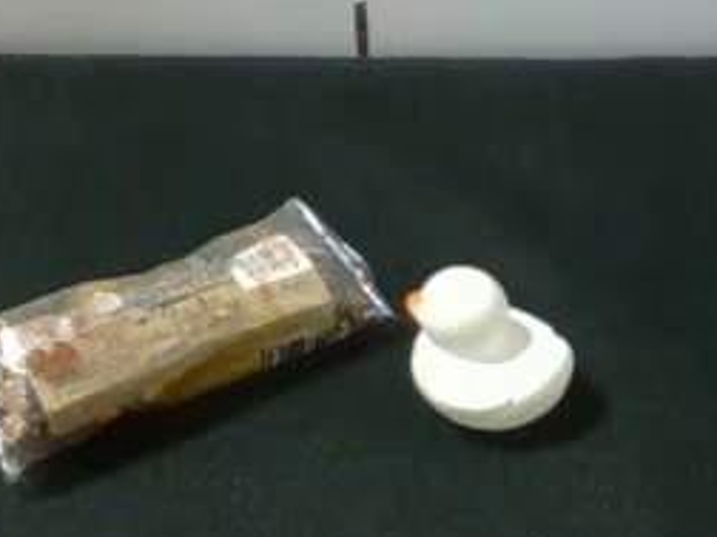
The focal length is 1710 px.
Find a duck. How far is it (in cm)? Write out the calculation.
Position in the image: (487, 365)
Opposite edges: (409, 295), (544, 413)
Size in the image = √((544 − 409)² + (413 − 295)²) = 179 px
Physical size ≈ 5.4 cm
Distance from the camera = focal length × physical size ÷ size in the image = 1710 × 5.4 ÷ 179 = 51.6 cm
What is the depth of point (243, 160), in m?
0.622
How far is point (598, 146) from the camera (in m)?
0.629
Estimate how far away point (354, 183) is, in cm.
61.3
